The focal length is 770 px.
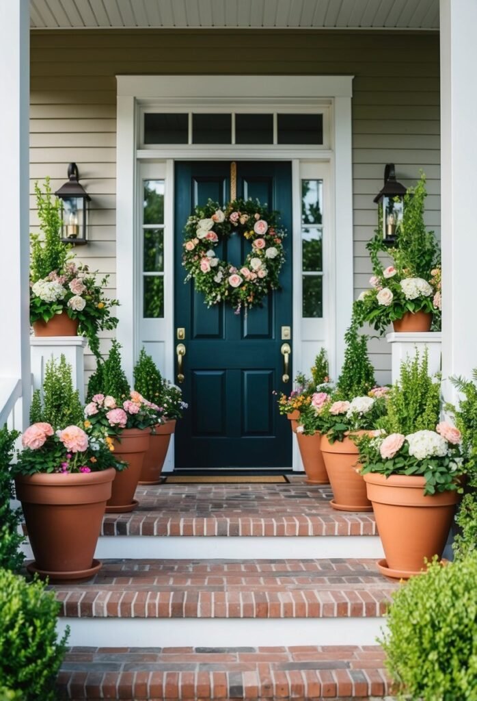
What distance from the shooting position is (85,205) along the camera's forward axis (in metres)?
5.29

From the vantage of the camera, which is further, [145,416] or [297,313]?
[297,313]

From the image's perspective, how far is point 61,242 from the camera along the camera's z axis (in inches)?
191

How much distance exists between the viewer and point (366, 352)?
499 cm

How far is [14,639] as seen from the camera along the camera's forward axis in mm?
2236

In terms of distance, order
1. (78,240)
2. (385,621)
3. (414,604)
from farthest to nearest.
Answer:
1. (78,240)
2. (385,621)
3. (414,604)

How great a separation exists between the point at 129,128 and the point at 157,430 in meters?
2.13

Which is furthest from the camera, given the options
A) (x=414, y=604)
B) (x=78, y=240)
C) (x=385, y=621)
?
(x=78, y=240)

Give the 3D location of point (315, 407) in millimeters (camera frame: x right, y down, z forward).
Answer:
(442, 328, 4438)

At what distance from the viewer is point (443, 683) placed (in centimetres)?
226

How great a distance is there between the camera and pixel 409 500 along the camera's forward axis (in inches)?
127

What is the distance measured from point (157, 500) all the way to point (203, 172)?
7.94 feet

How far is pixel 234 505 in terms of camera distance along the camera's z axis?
416 cm

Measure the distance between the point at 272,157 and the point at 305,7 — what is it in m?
0.99

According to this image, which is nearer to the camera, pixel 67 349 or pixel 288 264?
pixel 67 349

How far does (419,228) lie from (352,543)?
182 centimetres

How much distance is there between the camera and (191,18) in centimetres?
521

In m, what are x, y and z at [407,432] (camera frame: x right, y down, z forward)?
(0.76, 0.37, 3.47)

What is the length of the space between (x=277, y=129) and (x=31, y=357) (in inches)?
97.2

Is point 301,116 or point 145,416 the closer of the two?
point 145,416

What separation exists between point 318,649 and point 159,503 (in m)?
1.45

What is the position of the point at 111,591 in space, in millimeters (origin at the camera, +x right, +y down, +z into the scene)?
(-519, 986, 3158)

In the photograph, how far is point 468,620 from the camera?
229 centimetres
